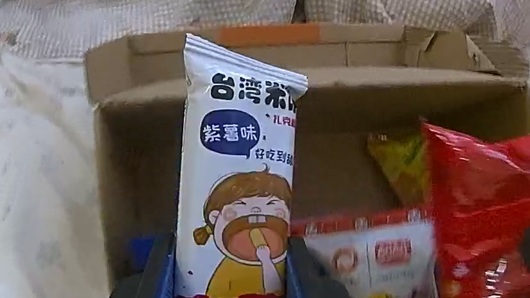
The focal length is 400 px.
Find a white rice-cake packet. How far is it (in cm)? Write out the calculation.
Pixel: (239, 204)
Edges: (178, 199), (290, 206)
Span in pixels = √((290 − 178)² + (206 − 199)²) = 112 px
Actual span ≈ 3.2 cm
Depth = focal length × actual span ÷ span in pixels = 400 × 3.2 ÷ 112 = 11.4 cm
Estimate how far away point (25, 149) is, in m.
0.36
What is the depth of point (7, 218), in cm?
31.3
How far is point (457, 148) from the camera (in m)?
0.14
